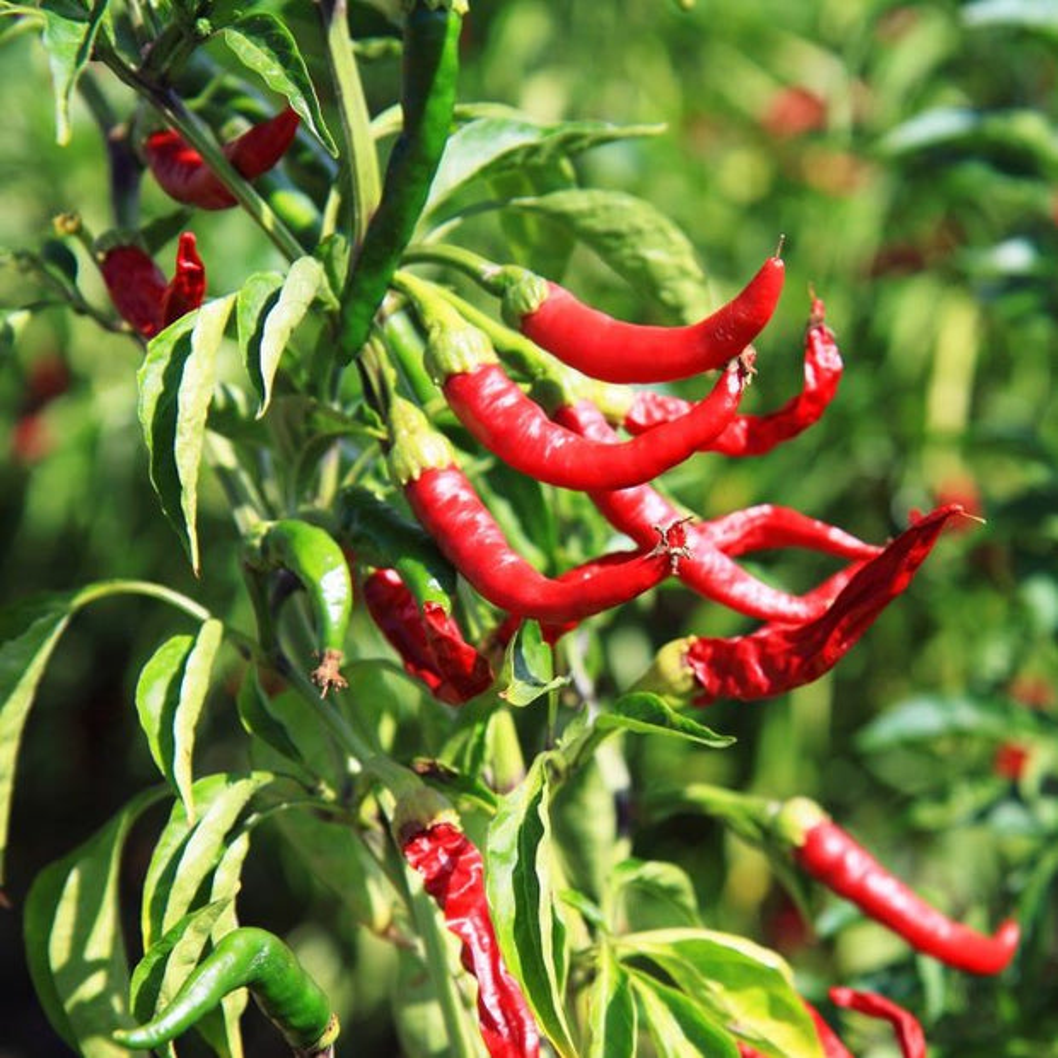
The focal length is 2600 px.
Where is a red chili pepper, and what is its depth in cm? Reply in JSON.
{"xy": [797, 642], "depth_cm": 61.8}
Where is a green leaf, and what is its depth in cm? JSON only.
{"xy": [528, 901], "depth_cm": 58.0}
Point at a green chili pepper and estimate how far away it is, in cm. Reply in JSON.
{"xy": [265, 987], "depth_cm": 57.3}
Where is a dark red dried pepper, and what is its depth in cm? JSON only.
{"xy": [640, 342], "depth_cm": 59.0}
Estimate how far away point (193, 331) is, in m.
0.58
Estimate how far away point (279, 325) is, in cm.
56.3
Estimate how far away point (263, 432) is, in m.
0.66
